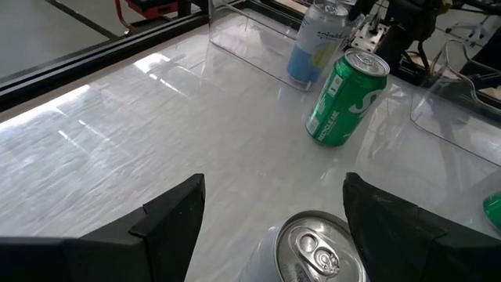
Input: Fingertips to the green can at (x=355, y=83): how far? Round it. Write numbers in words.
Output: nine inches
